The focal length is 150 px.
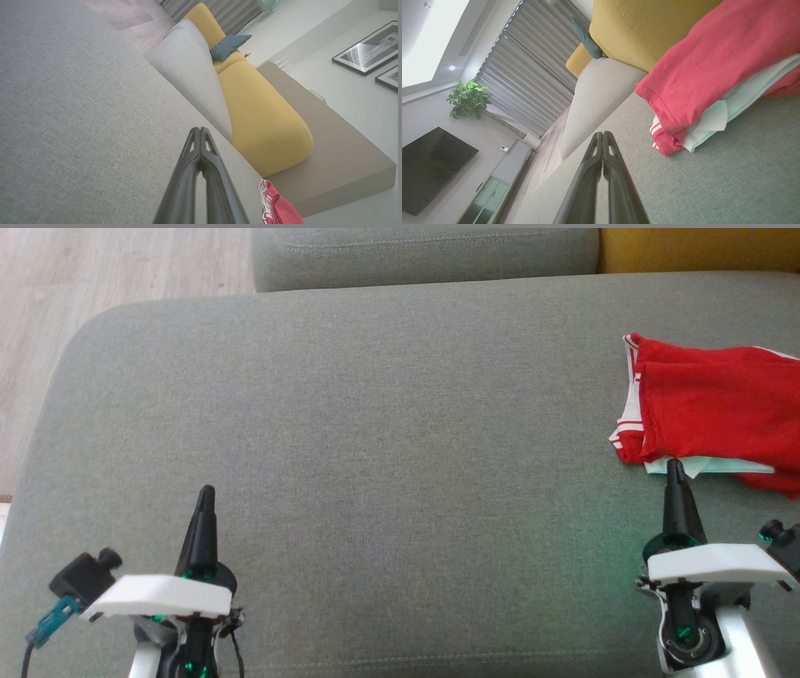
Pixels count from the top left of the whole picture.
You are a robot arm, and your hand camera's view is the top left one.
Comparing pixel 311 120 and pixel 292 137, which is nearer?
pixel 292 137

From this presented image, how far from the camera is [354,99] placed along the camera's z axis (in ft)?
3.672

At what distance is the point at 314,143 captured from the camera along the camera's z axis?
2.921 ft

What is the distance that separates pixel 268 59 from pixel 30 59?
6.795 ft

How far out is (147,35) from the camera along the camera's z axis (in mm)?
1535

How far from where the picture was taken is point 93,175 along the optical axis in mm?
153

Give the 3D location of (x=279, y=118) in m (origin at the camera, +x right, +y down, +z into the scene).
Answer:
(0.415, -0.002, 0.781)

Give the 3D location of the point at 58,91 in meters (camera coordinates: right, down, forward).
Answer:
(-0.159, -0.031, 0.166)

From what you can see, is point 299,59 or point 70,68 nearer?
point 70,68

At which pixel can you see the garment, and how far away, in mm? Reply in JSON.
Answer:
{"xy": [286, 210], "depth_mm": 451}

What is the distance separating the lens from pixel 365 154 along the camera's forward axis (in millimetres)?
694

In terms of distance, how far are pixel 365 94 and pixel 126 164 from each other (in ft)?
5.379

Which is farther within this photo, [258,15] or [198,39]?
[258,15]

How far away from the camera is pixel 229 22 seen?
3.295 metres

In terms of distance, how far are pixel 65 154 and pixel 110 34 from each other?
29.8 centimetres

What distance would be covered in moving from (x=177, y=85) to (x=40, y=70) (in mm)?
460

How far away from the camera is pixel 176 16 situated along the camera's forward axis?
10.478 feet

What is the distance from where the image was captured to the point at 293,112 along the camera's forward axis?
0.815m
